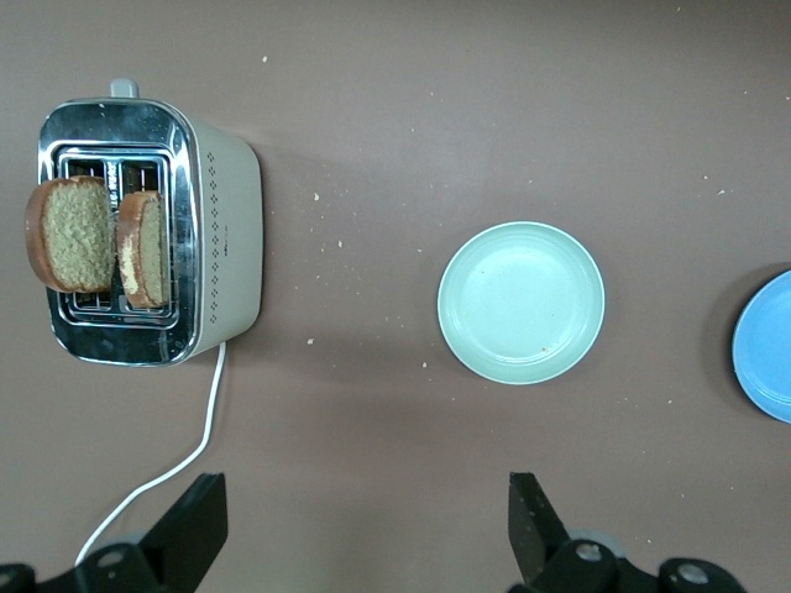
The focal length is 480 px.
To reach the toaster, how far do I go left or right, up or down, forward or back (inches)? No need to be exact. Spell it out.
Answer:
nine inches left, seven inches up, eleven inches forward
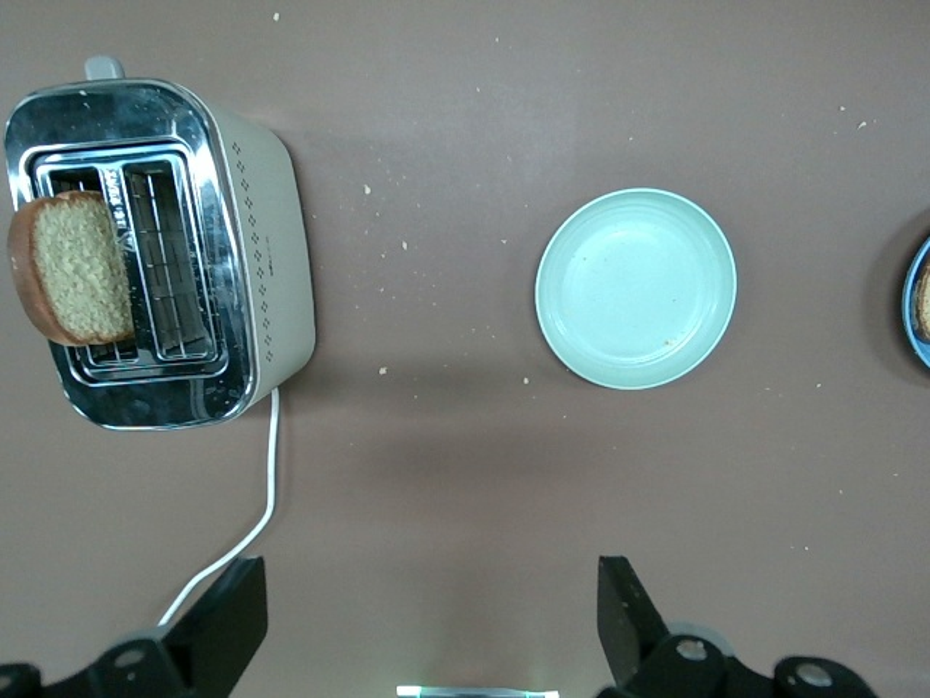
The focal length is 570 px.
To reach the toaster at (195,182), how far do I go left or right, up or down, forward or back (inches)? No need to be exact. Spell it out.
Answer:
seven inches left, six inches up, nine inches forward
